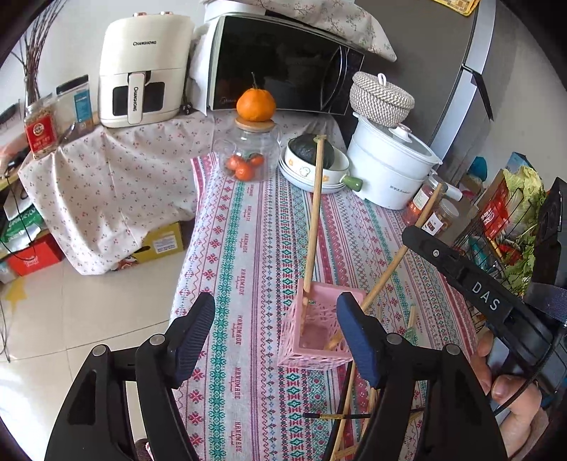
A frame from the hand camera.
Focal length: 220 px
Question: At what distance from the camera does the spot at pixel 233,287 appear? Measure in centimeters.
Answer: The spot at pixel 233,287 sits about 29.9 cm away.

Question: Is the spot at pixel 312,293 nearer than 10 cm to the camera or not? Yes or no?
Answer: no

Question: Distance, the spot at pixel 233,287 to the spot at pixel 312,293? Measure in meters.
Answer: Around 0.125 m.

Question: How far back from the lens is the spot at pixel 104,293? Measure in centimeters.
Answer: Somewhere near 50.6 cm.

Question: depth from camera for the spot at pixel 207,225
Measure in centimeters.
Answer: I'd estimate 36.2 cm.

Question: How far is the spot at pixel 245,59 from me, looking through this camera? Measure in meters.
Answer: Around 0.361 m.

